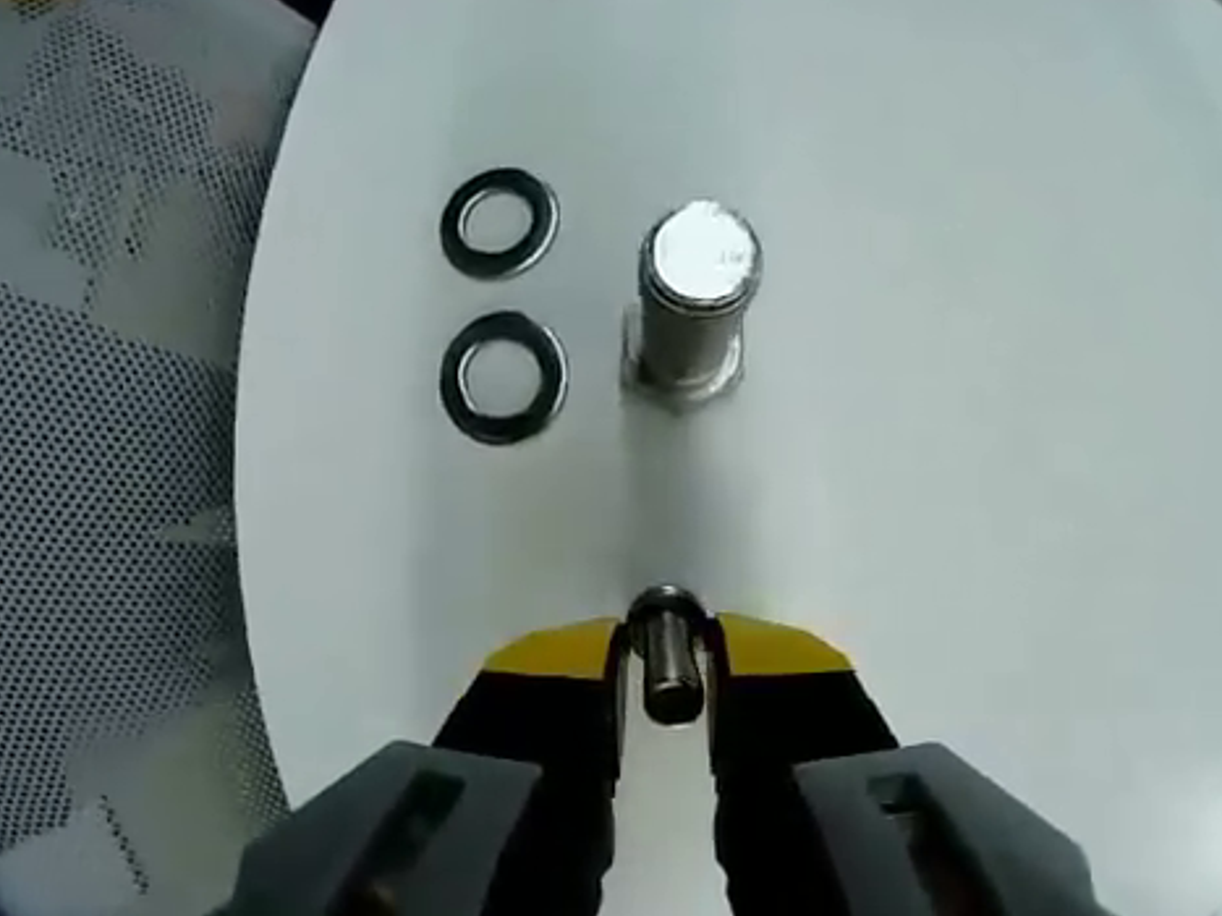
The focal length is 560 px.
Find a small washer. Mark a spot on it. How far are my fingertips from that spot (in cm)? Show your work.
Where the fingertips would meet: at (685, 605), depth ~ 12.8 cm
Small washer: at (495, 430), depth ~ 14.2 cm
Ahead = object depth - fingertip depth = 14.2 - 12.8 = 1.4 cm
Right of the fingertips ~ -4.9 cm
Down from the fingertips ~ -4.2 cm
Total distance = sqrt(ahead**2 + right**2 + down**2) = sqrt(1.4**2 + (-4.9)**2 + (-4.2)**2) = 6.6 cm
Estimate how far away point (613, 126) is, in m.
0.16
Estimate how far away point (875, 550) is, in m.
0.13
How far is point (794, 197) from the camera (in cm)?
15.3
